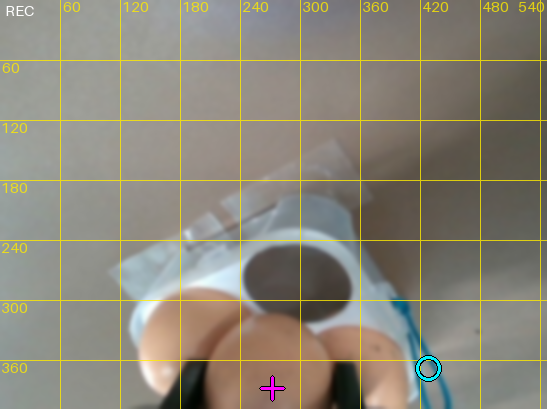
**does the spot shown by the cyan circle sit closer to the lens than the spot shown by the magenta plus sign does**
no

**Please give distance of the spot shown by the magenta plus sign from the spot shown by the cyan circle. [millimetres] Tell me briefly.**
About 122 millimeters apart.

